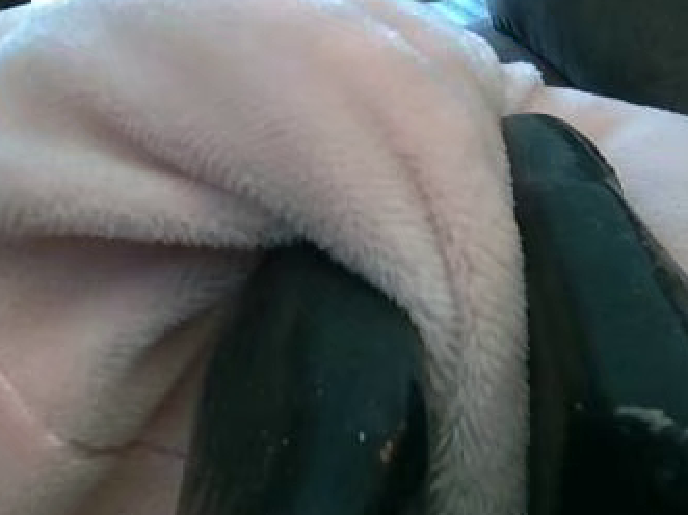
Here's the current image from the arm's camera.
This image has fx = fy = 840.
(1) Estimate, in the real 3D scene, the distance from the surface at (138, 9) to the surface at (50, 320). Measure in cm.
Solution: It comes to 2.9 centimetres.
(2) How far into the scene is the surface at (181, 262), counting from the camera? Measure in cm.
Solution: That's 7.1 centimetres.
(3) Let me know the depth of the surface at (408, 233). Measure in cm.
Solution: 6.3 centimetres from the camera.
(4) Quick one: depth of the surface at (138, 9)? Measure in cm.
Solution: It's about 7.4 centimetres away.
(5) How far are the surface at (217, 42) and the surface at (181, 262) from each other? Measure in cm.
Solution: Somewhere around 1.9 centimetres.
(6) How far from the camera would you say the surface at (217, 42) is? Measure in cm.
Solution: 7.0 centimetres.
